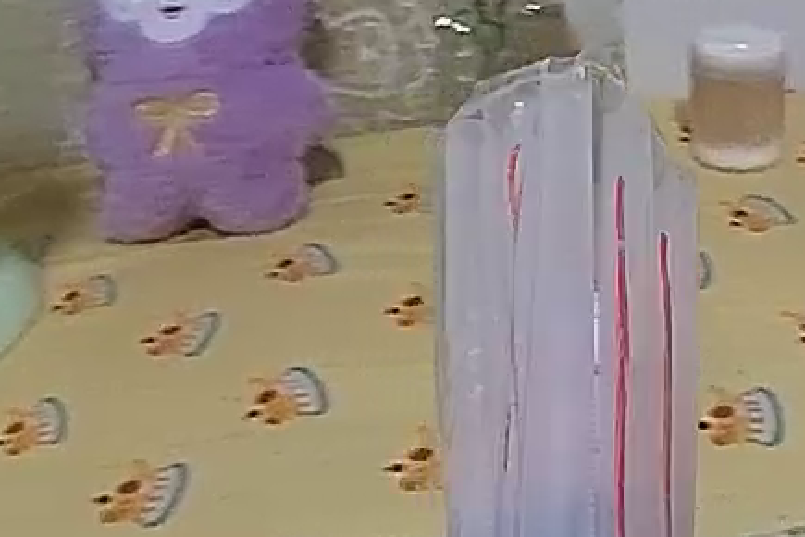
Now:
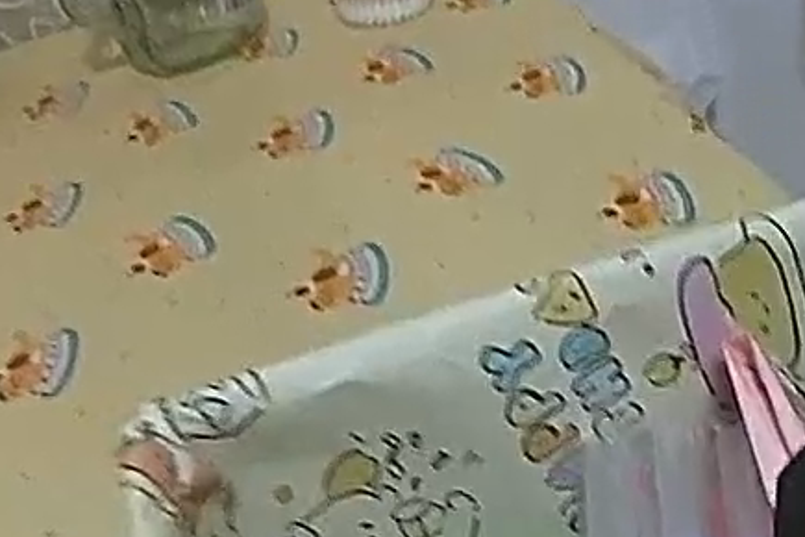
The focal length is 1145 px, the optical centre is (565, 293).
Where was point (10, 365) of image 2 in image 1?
[413, 457]
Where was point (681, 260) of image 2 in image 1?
out of view
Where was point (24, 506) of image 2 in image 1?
out of view
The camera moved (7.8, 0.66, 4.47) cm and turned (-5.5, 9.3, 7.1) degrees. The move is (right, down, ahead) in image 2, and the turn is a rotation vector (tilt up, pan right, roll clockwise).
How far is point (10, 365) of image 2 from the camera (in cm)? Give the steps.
Same point in image 1: (413, 457)
Lens distortion: too large to triangulate
Estimated depth ≈ 37.6 cm
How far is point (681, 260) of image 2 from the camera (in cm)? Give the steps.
Same point in image 1: out of view, so can't triangulate
Estimated depth ≈ 23.2 cm
